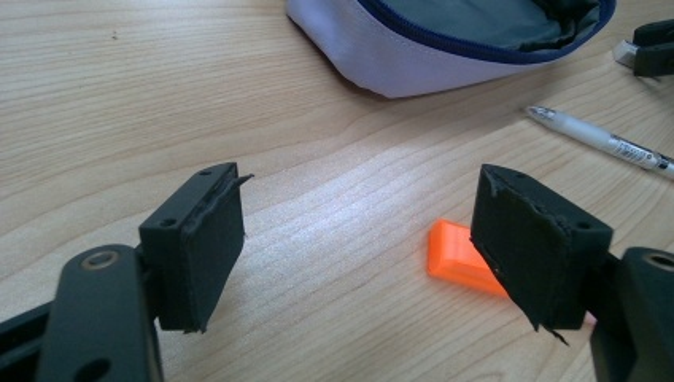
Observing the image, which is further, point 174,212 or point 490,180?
point 490,180

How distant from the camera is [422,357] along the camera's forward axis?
12.5 centimetres

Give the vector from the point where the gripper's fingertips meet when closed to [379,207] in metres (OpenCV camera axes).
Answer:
(0.009, 0.001, 0.040)

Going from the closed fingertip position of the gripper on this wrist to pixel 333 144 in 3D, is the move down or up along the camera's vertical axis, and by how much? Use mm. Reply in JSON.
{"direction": "up", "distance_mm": 29}

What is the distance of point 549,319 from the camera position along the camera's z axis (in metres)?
0.075

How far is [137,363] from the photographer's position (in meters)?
0.046

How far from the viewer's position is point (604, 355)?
6.5 centimetres

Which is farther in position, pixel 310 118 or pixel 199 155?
pixel 310 118

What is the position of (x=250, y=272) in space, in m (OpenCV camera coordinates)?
(-0.031, 0.030, 0.124)

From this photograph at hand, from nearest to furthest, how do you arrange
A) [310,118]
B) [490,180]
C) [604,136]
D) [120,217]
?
[490,180] < [120,217] < [310,118] < [604,136]

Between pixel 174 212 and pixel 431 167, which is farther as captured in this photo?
pixel 431 167

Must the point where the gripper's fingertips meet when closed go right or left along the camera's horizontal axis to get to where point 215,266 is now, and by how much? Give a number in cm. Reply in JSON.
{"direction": "left", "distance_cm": 3.9}

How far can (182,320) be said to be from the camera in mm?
72

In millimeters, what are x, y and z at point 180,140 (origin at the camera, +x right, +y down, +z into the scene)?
(-65, -21, 143)

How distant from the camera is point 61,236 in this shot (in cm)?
11.4

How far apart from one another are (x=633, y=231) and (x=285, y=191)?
0.631 feet

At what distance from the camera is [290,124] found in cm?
16.2

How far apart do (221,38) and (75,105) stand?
0.076 m

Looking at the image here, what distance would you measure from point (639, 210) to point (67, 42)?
0.312 metres

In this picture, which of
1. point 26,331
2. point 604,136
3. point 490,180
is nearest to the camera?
point 26,331

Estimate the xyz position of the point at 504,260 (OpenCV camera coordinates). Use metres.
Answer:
(0.044, 0.018, 0.090)

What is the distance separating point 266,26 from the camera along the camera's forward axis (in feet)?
0.632

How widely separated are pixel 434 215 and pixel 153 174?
121 millimetres

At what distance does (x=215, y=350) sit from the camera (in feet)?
0.359

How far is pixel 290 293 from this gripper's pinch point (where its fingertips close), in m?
0.043

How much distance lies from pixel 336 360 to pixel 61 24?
0.618 ft

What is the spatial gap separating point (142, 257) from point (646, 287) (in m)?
0.094
